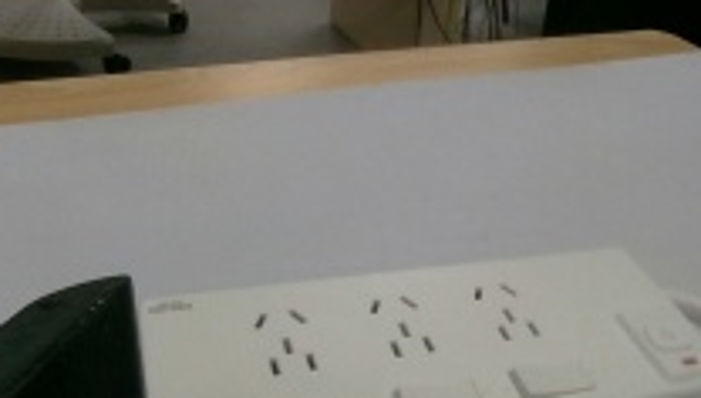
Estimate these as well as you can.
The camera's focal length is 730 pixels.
- whats closer to the camera the spot at pixel (584, 298) or the spot at pixel (618, 116)
- The spot at pixel (584, 298)
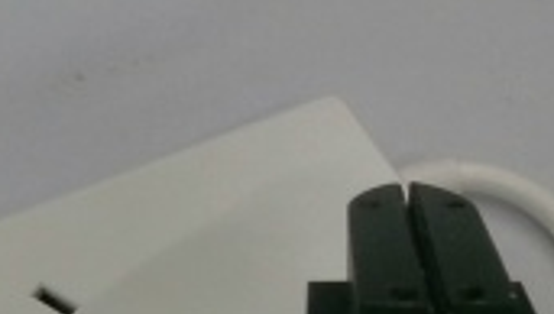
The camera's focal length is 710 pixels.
- whats closer to the camera the spot at pixel (468, 260) or the strip at (134, 254)
- The spot at pixel (468, 260)
